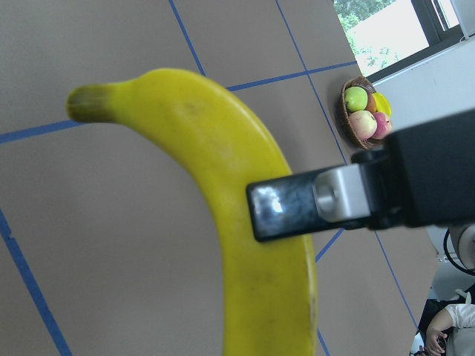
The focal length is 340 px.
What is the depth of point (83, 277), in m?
0.401
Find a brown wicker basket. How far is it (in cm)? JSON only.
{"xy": [360, 81], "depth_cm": 108.0}
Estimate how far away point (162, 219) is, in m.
0.497
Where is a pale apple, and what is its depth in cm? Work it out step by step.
Pixel: (364, 122)
Endpoints: (357, 111), (370, 136)
Size in the image = √((370 − 357)² + (136 − 111)²) = 28 px
True size ≈ 7.9 cm
Depth = focal length × true size / size in the image = 340 × 7.9 / 28 = 95.9 cm
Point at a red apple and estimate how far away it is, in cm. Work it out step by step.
Pixel: (384, 124)
Endpoints: (381, 138), (383, 113)
Size in the image = √((383 − 381)² + (138 − 113)²) = 25 px
True size ≈ 7.8 cm
Depth = focal length × true size / size in the image = 340 × 7.8 / 25 = 106.1 cm
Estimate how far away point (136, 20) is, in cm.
55.7
